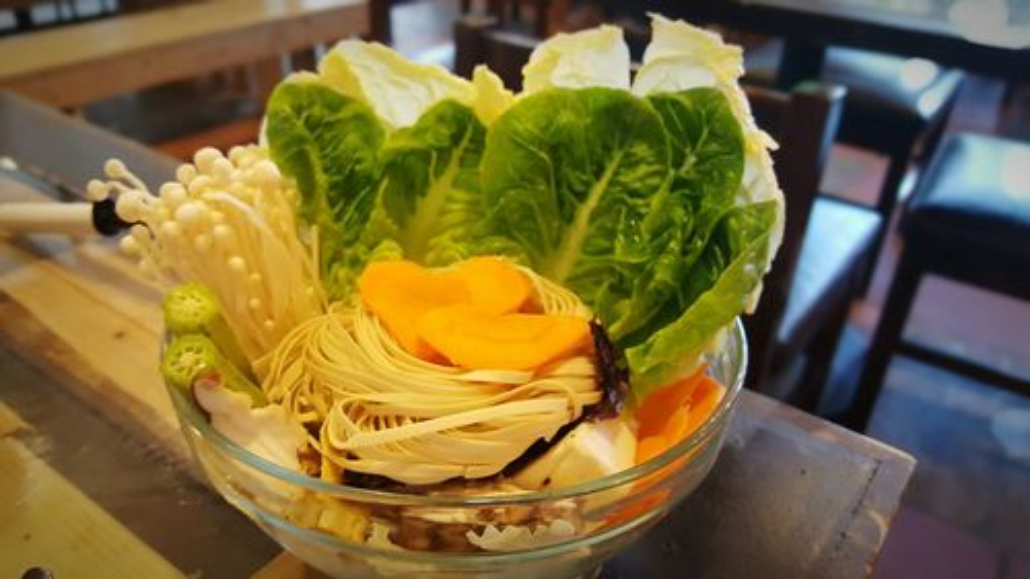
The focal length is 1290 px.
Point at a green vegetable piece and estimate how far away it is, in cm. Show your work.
Pixel: (577, 188)
Opposite edges: (559, 89), (616, 338)
Size in the image = √((616 - 559)² + (338 - 89)²) = 255 px
Real size ≈ 9.5 cm
Depth = focal length × real size / size in the image = 1290 × 9.5 / 255 = 48.1 cm
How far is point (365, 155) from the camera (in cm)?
49.6
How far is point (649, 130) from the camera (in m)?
0.468
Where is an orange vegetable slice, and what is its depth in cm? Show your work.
Pixel: (501, 336)
Opposite edges: (419, 332), (588, 341)
Size in the image = √((588 - 419)² + (341 - 332)²) = 169 px
Real size ≈ 5.6 cm
Depth = focal length × real size / size in the image = 1290 × 5.6 / 169 = 42.7 cm
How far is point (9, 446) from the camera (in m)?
0.520
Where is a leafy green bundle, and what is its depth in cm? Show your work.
Pixel: (546, 180)
Opposite edges: (266, 126), (781, 221)
Size in the image = √((781 - 266)² + (221 - 126)²) = 524 px
Real size ≈ 19.5 cm
Depth = focal length × real size / size in the image = 1290 × 19.5 / 524 = 48.0 cm
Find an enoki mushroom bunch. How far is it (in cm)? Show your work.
Pixel: (223, 240)
Opposite edges: (114, 159), (318, 314)
Size in the image = √((318 - 114)² + (314 - 159)²) = 256 px
Real size ≈ 9.0 cm
Depth = focal length × real size / size in the image = 1290 × 9.0 / 256 = 45.4 cm
